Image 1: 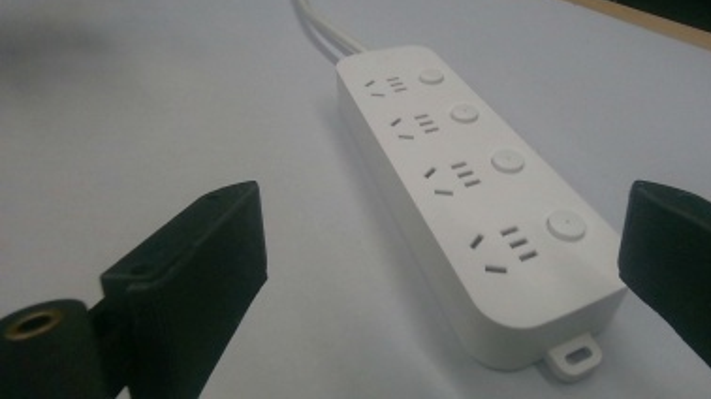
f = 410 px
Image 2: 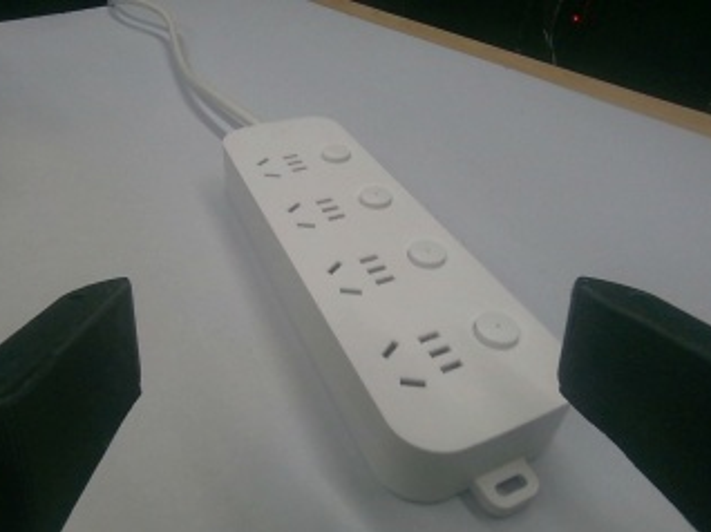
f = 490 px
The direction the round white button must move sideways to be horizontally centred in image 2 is left.
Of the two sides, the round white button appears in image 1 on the right.
